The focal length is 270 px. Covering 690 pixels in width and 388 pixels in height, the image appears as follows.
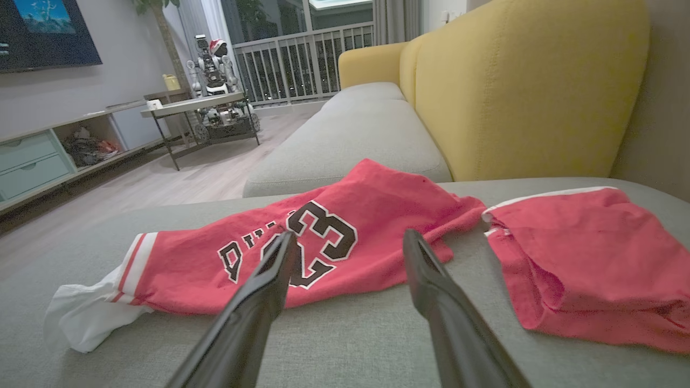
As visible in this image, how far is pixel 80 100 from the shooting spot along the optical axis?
1.986m

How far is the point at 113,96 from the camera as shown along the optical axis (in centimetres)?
224.7

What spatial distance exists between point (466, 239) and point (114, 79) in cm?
311.6

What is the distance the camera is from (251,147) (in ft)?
7.359

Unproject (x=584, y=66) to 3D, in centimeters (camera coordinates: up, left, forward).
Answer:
(20.7, -38.1, 41.4)

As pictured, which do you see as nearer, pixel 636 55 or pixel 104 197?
pixel 636 55

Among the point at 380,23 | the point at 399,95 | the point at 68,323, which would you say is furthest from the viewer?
the point at 380,23

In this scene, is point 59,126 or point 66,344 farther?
point 59,126

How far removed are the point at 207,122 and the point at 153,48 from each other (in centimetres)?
96.2

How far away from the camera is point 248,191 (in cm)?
68.6

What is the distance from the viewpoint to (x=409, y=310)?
0.738 ft

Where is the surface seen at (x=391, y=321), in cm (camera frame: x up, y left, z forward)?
(-10.4, -3.7, 21.9)

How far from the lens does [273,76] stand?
340.6cm

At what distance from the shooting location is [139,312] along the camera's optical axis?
25.1 centimetres

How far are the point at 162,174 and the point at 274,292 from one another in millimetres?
2303

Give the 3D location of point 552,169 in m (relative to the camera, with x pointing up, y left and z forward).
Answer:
(0.048, -0.389, 0.499)

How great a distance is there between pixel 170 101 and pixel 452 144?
2751 mm

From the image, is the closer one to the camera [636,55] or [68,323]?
[68,323]

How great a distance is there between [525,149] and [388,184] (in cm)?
36.7

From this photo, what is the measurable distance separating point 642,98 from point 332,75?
3.258m

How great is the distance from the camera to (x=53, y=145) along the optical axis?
1594mm

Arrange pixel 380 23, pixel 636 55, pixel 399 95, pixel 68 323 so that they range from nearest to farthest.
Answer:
pixel 68 323 → pixel 636 55 → pixel 399 95 → pixel 380 23

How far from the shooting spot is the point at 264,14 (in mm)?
3109
